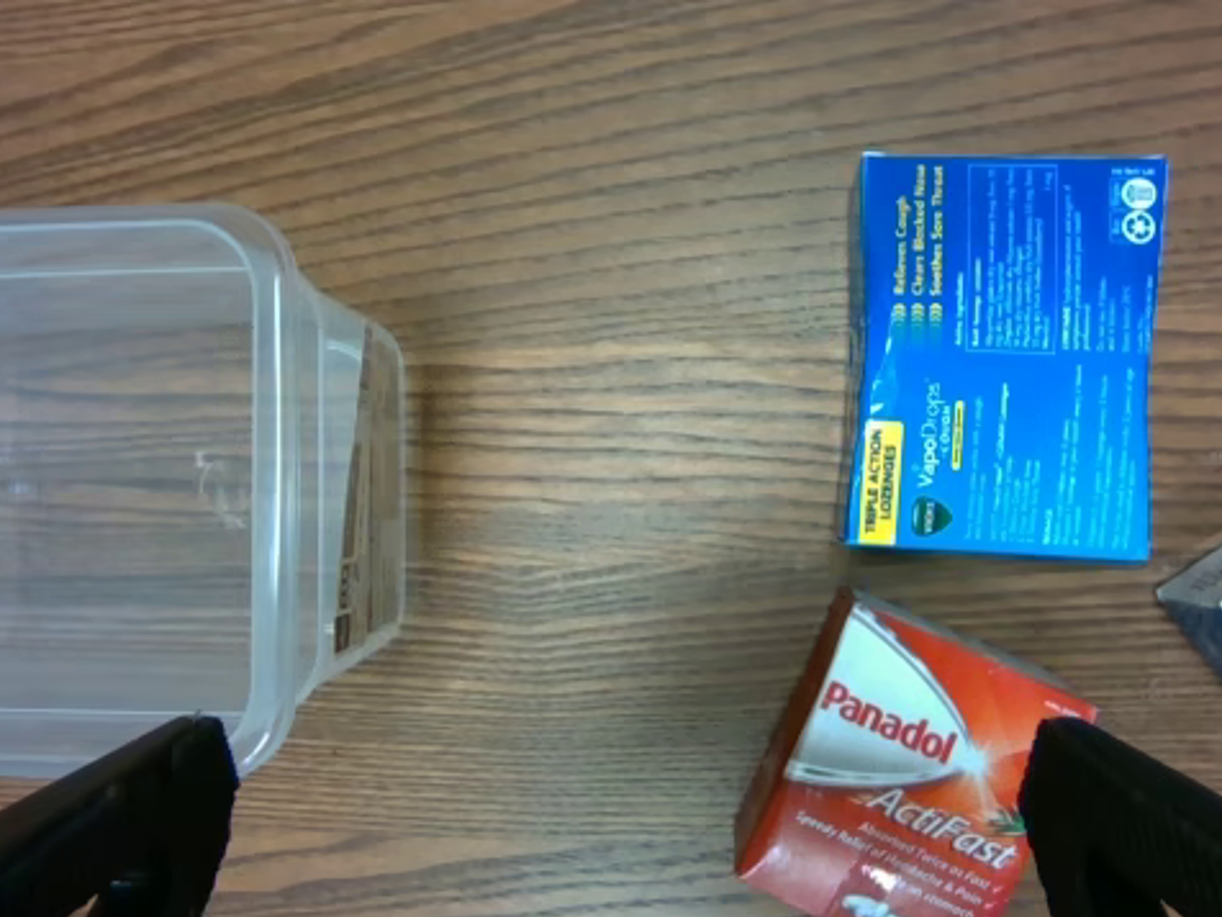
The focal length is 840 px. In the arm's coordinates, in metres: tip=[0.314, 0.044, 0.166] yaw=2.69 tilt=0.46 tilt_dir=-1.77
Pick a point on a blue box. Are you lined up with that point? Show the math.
Blue box: at (1010, 242)
Spot straight below the gripper: (686, 575)
Error right in the image ≈ 0.090 m
Error up in the image ≈ 0.098 m
Image right, in the arm's axes = (cos(yaw), sin(yaw)) = (cos(2.69), sin(2.69)) = (-0.900, 0.436)
Image up, in the arm's axes = (-sin(yaw), cos(yaw)) = (-0.436, -0.900)
Move = error right · image right + error up · image up = 0.090 · (-0.900, 0.436) + 0.098 · (-0.436, -0.900) = (-0.124, -0.049) m
Goal = tip + move = (0.314, 0.044) + (-0.124, -0.049) = (0.190, -0.005) m
Length of the move = √((-0.124)² + (-0.049)²) = 0.133 m
Lined up (within 0.02 m)? 0.133 ≥ 0.02, so no
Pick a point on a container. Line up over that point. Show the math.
Container: at (106, 540)
Spot straight below the gripper: (686, 575)
Error right in the image ≈ -0.211 m
Error up in the image ≈ 0.007 m
Image right, in the arm's axes = (cos(yaw), sin(yaw)) = (cos(2.69), sin(2.69)) = (-0.900, 0.436)
Image up, in the arm's axes = (-sin(yaw), cos(yaw)) = (-0.436, -0.900)
Move = error right · image right + error up · image up = -0.211 · (-0.900, 0.436) + 0.007 · (-0.436, -0.900) = (0.187, -0.098) m
Goal = tip + move = (0.314, 0.044) + (0.187, -0.098) = (0.501, -0.054) m
Length of the move = √(0.187² + (-0.098)²) = 0.211 m
Already lined up (within 0.02 m)? 0.211 ≥ 0.02, so no
